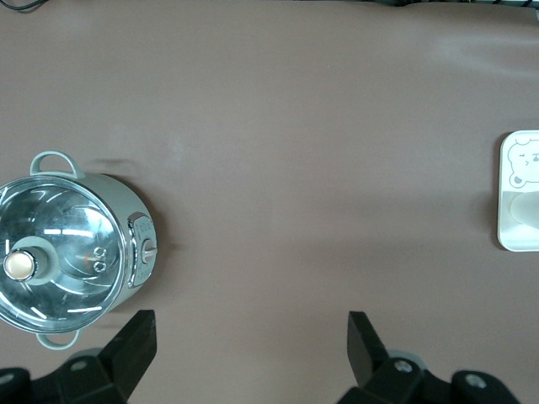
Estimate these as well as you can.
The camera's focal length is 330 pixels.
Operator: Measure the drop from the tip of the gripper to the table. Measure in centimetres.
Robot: ~44.5 cm
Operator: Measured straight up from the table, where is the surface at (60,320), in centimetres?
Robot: ~11.4 cm
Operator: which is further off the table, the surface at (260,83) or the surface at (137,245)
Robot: the surface at (137,245)
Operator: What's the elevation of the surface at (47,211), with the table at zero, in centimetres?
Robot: ~9.1 cm
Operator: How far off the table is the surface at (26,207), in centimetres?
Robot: ~11.2 cm
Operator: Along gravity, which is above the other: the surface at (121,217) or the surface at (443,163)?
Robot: the surface at (121,217)
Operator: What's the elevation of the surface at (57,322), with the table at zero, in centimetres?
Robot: ~11.9 cm
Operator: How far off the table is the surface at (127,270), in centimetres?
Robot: ~12.6 cm
